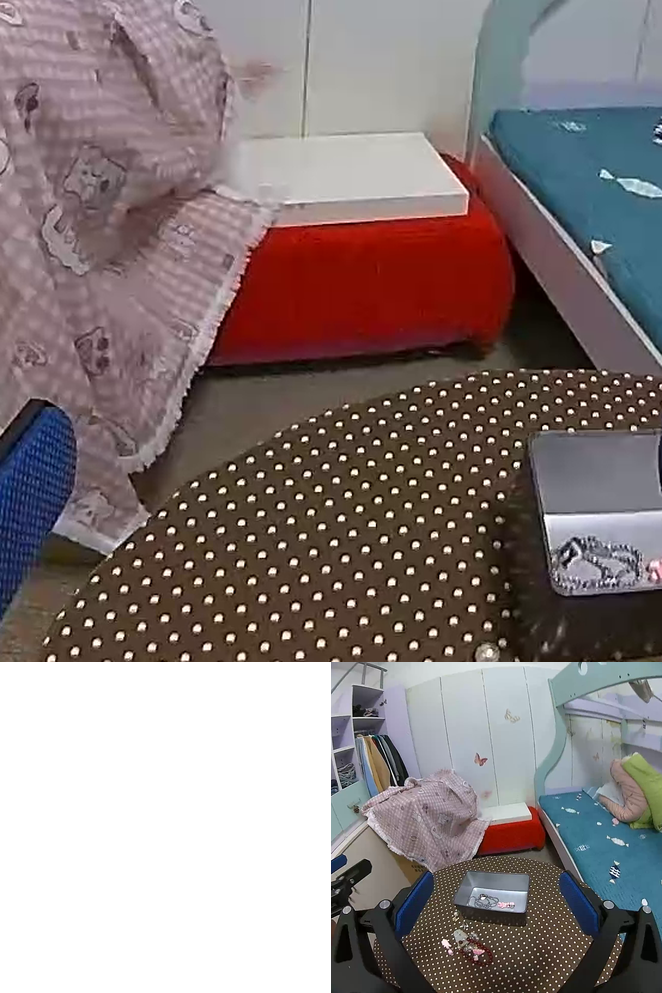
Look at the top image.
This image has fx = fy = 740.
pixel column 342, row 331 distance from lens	1.4 m
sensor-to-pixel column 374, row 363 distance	1.5 m
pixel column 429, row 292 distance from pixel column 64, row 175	0.8 m
